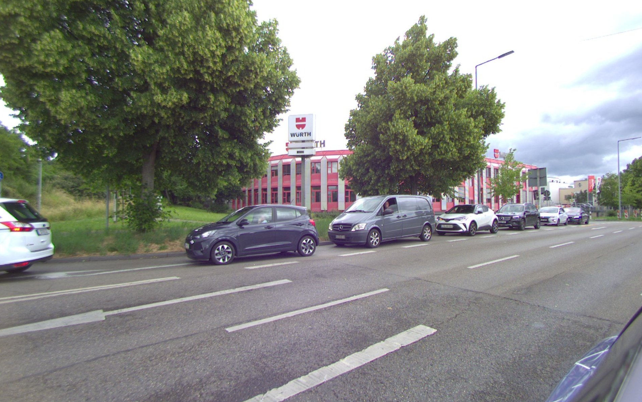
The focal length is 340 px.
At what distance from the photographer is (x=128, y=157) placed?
439 inches

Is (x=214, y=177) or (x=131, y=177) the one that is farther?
(x=214, y=177)

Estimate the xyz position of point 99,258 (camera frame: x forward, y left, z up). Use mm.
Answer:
(9527, 6330, -1569)

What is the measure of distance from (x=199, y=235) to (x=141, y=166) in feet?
19.0

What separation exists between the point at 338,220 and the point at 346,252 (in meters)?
2.10

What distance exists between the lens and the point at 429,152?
17.6m

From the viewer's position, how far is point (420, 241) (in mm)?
12800

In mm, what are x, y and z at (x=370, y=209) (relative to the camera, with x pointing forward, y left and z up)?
(12077, -1784, -284)

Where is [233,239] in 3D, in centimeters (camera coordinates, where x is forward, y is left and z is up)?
(840, 220, -92)

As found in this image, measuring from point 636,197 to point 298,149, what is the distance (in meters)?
55.2

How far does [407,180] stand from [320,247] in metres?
11.5

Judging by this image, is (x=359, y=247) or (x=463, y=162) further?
(x=463, y=162)

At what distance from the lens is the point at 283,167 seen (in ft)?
142

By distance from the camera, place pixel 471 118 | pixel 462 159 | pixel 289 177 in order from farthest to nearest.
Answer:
pixel 289 177, pixel 462 159, pixel 471 118

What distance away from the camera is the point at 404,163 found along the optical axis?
1753cm

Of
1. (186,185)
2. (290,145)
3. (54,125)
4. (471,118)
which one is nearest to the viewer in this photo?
(54,125)

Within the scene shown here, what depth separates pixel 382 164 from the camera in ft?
62.7

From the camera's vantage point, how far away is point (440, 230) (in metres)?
16.6

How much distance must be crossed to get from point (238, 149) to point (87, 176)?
17.8 feet

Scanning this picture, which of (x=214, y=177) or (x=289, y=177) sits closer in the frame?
(x=214, y=177)

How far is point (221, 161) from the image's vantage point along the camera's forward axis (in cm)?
1186

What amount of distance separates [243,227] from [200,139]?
13.4ft

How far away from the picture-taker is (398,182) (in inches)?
771
